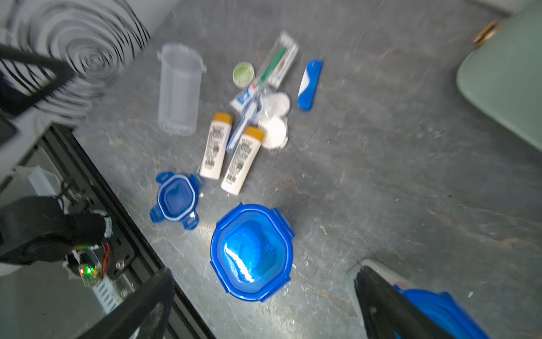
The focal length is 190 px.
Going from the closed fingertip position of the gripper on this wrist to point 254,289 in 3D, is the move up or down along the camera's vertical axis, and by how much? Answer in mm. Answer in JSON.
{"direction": "down", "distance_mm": 59}

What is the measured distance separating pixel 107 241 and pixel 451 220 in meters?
0.60

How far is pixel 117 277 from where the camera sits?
1.203 feet

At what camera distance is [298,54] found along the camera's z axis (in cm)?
38.4

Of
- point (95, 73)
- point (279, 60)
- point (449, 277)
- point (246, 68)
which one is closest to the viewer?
point (449, 277)

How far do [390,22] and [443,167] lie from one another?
0.873ft

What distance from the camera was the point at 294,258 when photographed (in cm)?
31.5

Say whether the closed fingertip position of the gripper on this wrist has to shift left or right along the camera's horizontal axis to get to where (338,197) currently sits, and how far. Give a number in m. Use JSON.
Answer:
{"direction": "right", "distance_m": 0.122}

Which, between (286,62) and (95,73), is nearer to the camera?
(286,62)

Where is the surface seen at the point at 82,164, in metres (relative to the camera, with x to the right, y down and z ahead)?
(-0.424, -0.009, 0.438)

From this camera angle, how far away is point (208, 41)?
17.17 inches

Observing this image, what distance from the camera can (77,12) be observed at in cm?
40.6

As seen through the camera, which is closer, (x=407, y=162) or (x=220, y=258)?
(x=220, y=258)

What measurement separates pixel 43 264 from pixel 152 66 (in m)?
0.47

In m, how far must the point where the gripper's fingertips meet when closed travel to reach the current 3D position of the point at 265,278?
0.10

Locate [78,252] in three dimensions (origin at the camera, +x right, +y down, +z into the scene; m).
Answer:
(-0.381, 0.160, 0.385)

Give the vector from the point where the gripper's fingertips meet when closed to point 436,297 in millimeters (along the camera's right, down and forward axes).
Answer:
(140, 48, 60)

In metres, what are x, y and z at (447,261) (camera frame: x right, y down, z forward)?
(0.264, 0.126, 0.275)

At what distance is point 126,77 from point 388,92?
582 millimetres

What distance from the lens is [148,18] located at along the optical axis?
503 millimetres

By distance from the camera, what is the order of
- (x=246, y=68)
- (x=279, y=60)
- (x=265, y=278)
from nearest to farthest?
1. (x=265, y=278)
2. (x=279, y=60)
3. (x=246, y=68)

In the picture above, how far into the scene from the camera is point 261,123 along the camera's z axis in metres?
0.36

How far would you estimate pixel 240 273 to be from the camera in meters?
0.19

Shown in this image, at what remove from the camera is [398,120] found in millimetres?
322

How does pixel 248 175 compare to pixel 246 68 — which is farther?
pixel 246 68

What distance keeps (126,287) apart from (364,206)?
455 millimetres

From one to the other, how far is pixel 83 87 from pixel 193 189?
425mm
